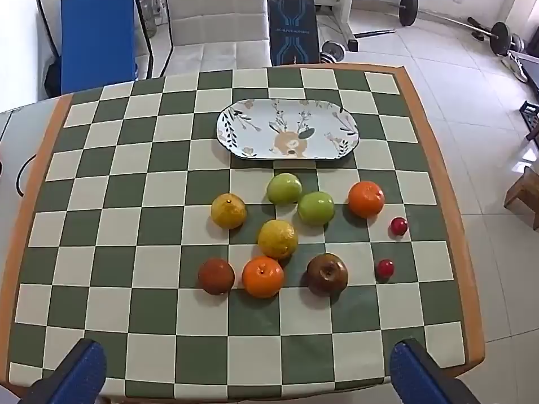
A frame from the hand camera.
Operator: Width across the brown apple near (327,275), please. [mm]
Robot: About 66 millimeters.
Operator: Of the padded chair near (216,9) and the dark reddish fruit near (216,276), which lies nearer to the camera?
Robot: The dark reddish fruit.
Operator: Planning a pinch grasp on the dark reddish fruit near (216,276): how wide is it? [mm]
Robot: About 55 millimeters.
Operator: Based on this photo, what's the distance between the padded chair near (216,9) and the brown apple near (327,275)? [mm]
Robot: About 1159 millimeters.
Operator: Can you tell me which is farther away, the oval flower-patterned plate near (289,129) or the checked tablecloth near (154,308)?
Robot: The oval flower-patterned plate.
